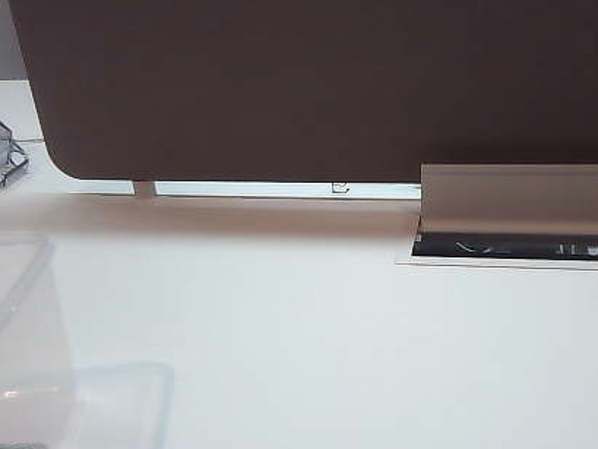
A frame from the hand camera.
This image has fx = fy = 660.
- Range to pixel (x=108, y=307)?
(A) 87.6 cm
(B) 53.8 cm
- B
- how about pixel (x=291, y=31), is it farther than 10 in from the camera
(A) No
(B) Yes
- B
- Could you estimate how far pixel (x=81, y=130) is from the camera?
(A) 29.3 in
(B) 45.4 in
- A
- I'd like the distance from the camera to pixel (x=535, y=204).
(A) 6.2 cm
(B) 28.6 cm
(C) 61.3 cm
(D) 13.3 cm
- C
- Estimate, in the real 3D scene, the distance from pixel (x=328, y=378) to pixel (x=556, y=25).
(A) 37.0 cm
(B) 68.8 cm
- A
